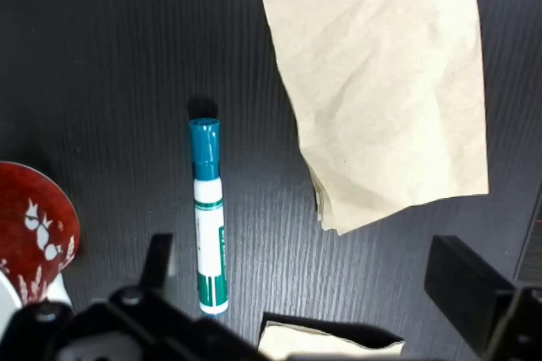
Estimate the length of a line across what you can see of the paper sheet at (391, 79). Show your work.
True span: about 10.7 cm
Edge pixels: (291, 102), (481, 60)
Span in pixels = sqrt((481 - 291)^2 + (102 - 60)^2) = 195 px
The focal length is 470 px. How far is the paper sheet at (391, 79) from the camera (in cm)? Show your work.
Depth = focal length * true span / span in pixels = 470 * 10.7 / 195 = 25.8 cm
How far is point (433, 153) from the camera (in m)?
0.286
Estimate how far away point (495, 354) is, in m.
0.088
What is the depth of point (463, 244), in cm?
14.5
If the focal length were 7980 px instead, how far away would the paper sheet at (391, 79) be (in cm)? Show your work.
Depth = focal length * true span / span in pixels = 7980 * 10.7 / 195 = 437.9 cm
